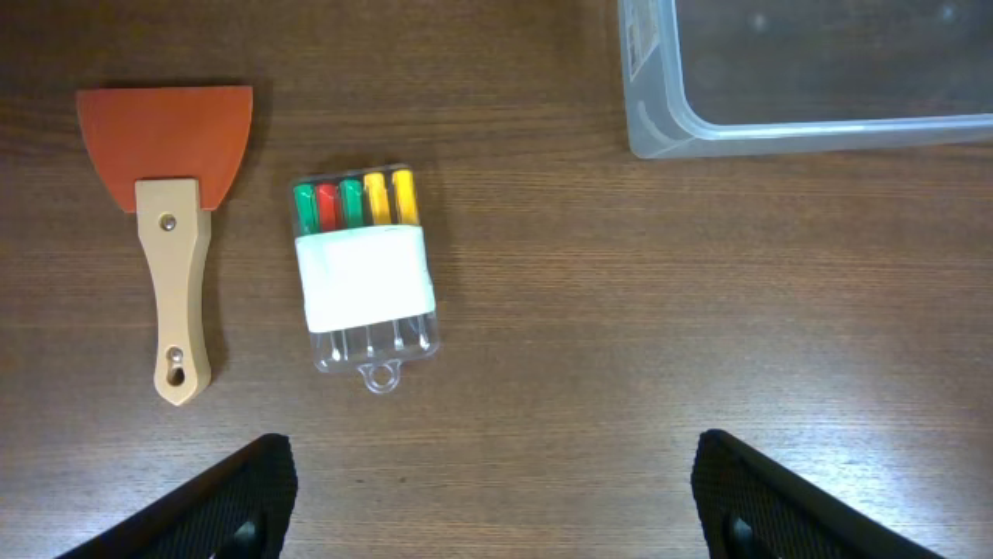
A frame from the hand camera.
Input: how much the gripper must go left-right, up-down and front-back for touching the matt orange blade? Say it as you would aloud.
Output: Left by nineteen centimetres, up by two centimetres and forward by twenty-two centimetres
Input: sideways move needed to align with the container at pixel 357,216? Say it as you would aloud.
Output: Left by eight centimetres
Input: Tell me which way, left or right, the TCP should go for the wooden handle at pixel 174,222.
Output: Left
Input: The container at pixel 357,216 is how far from the camera? Say it as you would aloud.
Output: Twenty-nine centimetres
